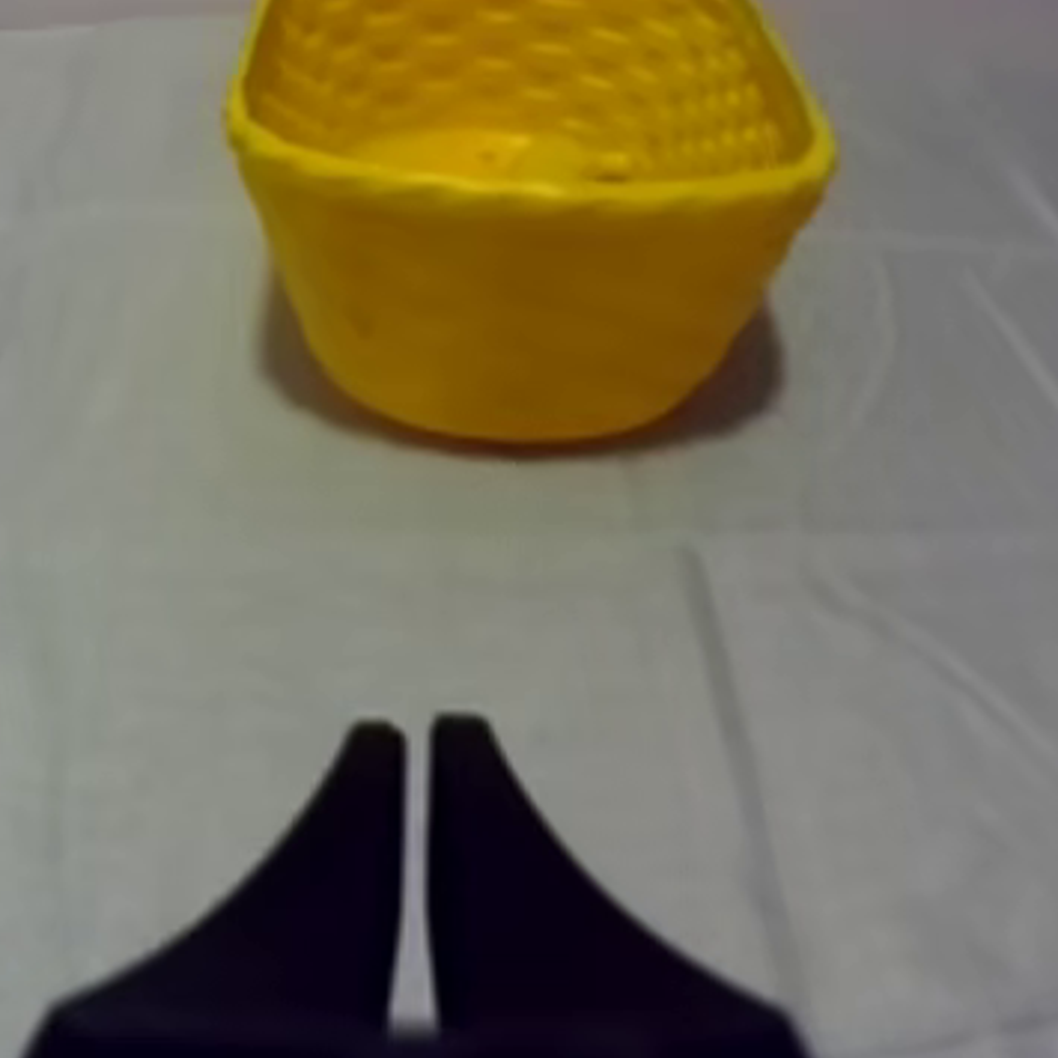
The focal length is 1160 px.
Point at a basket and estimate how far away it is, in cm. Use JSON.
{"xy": [526, 233], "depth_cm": 28.2}
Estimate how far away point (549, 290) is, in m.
0.299
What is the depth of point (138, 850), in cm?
26.7
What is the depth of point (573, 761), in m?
0.292
